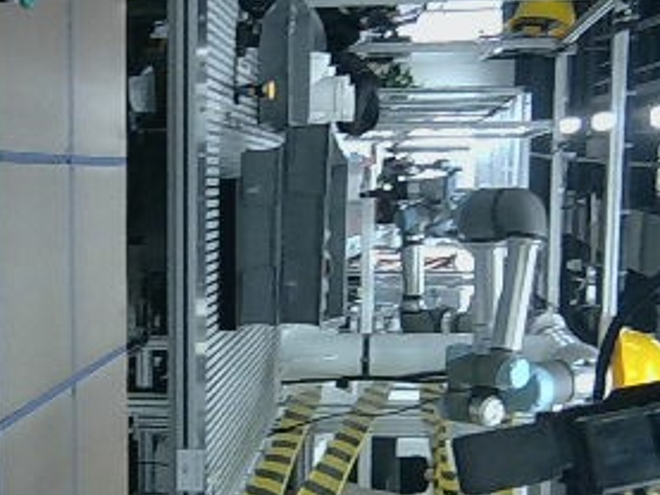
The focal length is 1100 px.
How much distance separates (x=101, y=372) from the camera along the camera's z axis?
50.74 inches

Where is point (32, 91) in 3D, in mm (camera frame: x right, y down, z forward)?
(-284, -149, 1041)

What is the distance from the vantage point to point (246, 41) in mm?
2266

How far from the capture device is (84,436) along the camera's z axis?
1.221 metres

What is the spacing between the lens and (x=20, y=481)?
1.011m

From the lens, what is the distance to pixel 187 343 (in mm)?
1913

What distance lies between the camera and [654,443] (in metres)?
0.337

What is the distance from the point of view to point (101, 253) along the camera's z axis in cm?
128.5

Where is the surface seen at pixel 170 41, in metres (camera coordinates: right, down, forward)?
(-0.274, -0.353, 1.899)

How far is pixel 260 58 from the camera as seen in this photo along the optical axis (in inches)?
92.00

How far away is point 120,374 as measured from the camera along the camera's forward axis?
4.529 ft
